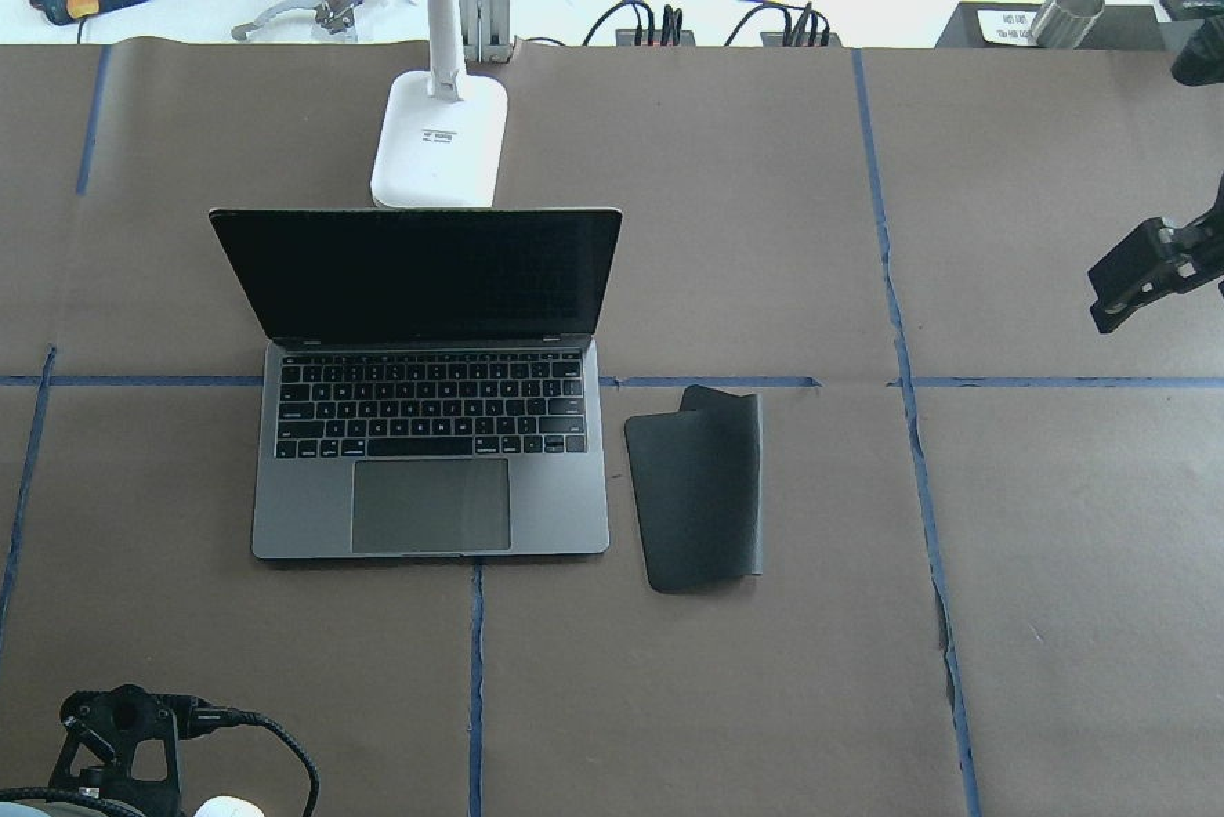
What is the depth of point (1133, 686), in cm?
80.0
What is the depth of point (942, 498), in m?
0.858
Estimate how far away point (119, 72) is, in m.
1.020
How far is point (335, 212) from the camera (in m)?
0.949
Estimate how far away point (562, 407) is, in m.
0.883
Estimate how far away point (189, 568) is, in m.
0.831
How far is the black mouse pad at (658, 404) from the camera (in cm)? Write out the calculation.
Edge pixels: (625, 422), (691, 386)
Real span ≈ 7.1 cm
Span in pixels = √((691 - 625)² + (422 - 386)²) = 75 px
Focal length ≈ 970 px
Depth = focal length × real span / span in pixels = 970 × 7.1 / 75 = 91.8 cm
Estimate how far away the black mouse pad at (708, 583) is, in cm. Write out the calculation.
Edge pixels: (656, 592), (761, 574)
Real span ≈ 9.0 cm
Span in pixels = √((761 - 656)² + (592 - 574)²) = 107 px
Depth = focal length × real span / span in pixels = 970 × 9.0 / 107 = 81.6 cm
